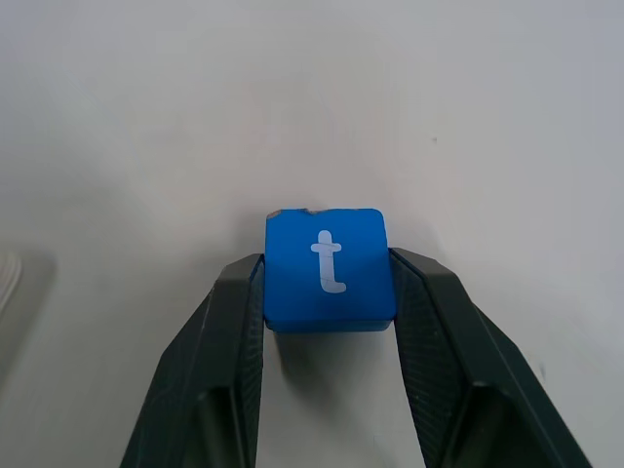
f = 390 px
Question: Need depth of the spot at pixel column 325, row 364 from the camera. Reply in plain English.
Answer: The spot at pixel column 325, row 364 sits about 103 mm away.

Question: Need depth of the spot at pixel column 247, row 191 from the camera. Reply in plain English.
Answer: The spot at pixel column 247, row 191 sits about 125 mm away.

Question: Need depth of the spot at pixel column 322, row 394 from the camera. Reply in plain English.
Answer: The spot at pixel column 322, row 394 sits about 98 mm away.

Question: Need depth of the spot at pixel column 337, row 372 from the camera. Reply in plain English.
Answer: The spot at pixel column 337, row 372 sits about 101 mm away.

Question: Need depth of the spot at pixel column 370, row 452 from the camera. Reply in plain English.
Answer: The spot at pixel column 370, row 452 sits about 90 mm away.

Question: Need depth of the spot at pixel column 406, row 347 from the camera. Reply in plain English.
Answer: The spot at pixel column 406, row 347 sits about 84 mm away.

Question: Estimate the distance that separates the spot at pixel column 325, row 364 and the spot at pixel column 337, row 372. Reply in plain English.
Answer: The distance is about 4 mm.

